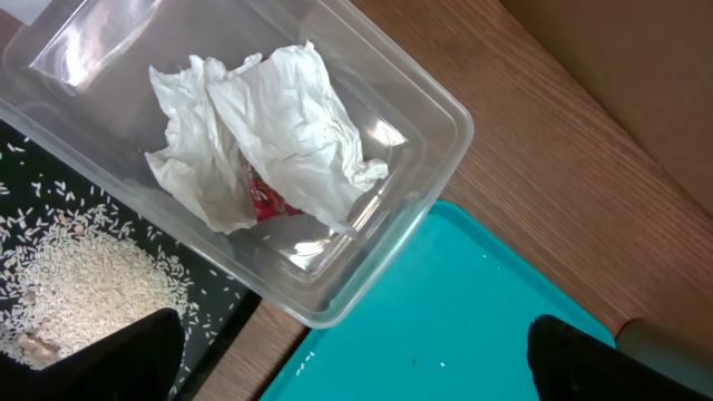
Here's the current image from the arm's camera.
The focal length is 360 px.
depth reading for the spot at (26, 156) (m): 0.291
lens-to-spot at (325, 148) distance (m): 0.312
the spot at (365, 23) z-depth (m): 0.235
